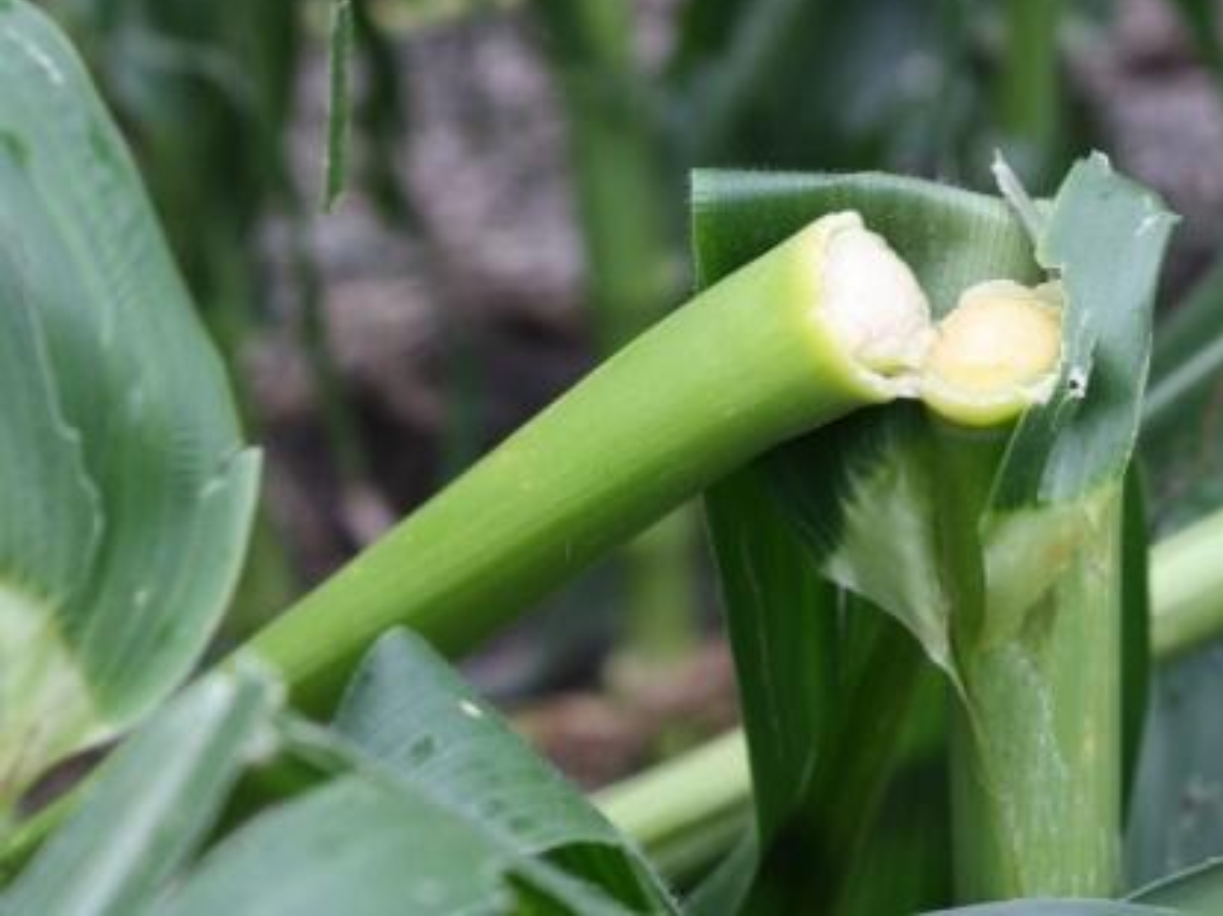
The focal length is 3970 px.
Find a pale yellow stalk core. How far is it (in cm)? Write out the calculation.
Location: (873, 304)
Opposite edges: (835, 216), (912, 393)
Span in pixels = √((912 - 835)² + (393 - 216)²) = 193 px
Real span ≈ 2.1 cm
Depth = focal length · real span / span in pixels = 3970 · 2.1 / 193 = 43.2 cm
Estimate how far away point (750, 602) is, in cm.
48.6
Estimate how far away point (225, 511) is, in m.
0.493
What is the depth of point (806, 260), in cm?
43.4
